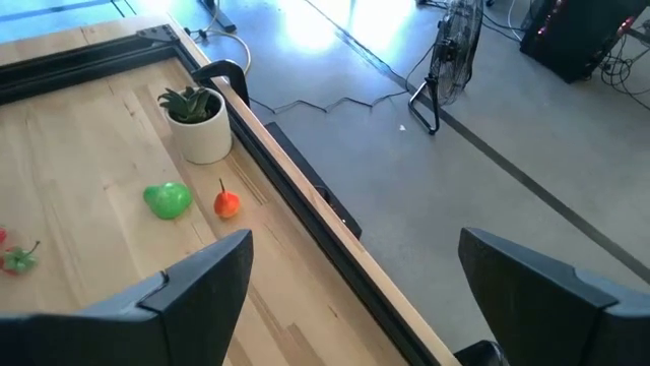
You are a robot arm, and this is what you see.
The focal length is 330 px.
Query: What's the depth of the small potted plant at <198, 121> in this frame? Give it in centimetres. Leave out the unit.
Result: 42.6
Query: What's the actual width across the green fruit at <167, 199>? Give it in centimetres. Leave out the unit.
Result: 5.1
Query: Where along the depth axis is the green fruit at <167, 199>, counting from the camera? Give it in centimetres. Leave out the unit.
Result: 39.8
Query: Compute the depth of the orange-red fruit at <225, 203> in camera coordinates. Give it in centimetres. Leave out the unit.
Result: 39.5
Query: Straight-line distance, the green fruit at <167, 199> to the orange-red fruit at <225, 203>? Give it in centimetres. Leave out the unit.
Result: 7.3
